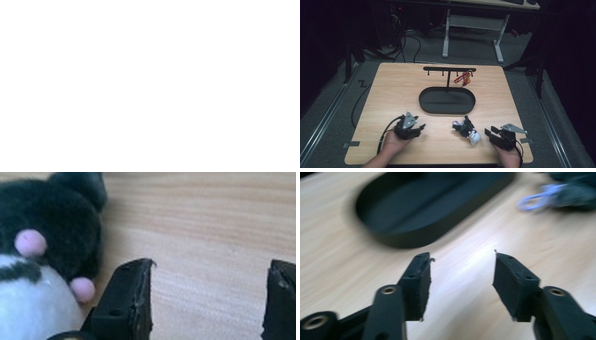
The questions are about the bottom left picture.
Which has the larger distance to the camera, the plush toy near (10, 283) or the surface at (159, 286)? The surface at (159, 286)
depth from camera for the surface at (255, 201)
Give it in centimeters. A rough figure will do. 18 cm
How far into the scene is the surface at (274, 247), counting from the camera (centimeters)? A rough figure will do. 16 cm
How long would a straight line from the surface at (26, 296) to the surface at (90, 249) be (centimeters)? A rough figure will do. 4 cm
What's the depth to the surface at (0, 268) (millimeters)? 122 mm
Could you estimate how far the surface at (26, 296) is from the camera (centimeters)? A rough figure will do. 12 cm
